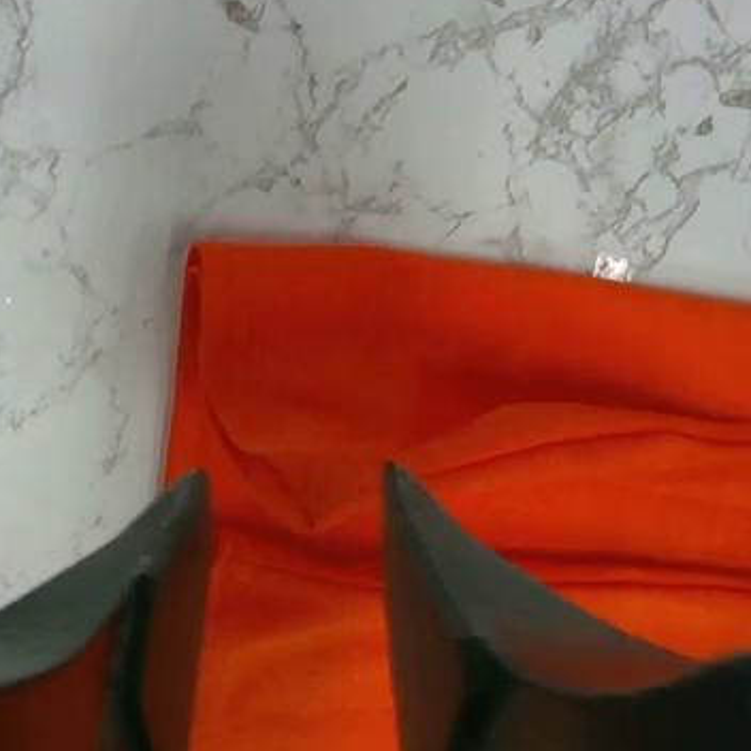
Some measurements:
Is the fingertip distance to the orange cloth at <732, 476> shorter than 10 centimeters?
No
